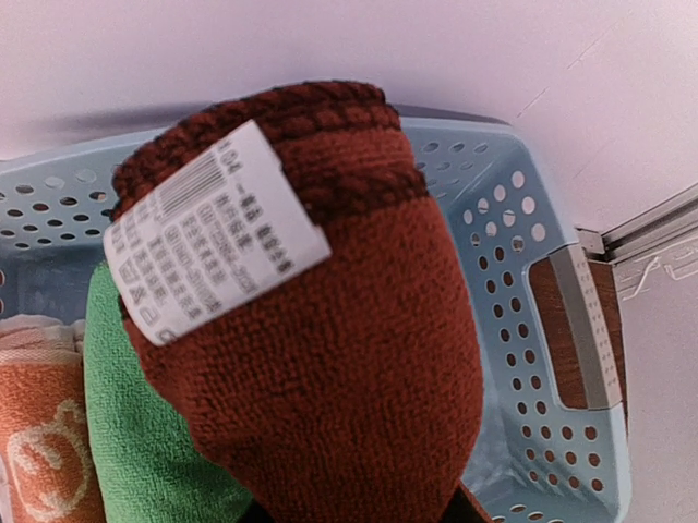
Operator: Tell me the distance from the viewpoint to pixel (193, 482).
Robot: Around 9.5 cm.
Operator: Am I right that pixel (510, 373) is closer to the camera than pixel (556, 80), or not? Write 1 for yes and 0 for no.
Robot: 0
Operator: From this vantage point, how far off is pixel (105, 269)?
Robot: Around 11.5 cm.
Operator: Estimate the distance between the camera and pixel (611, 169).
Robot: Around 20.3 cm.
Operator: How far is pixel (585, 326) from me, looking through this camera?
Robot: Around 14.2 cm.
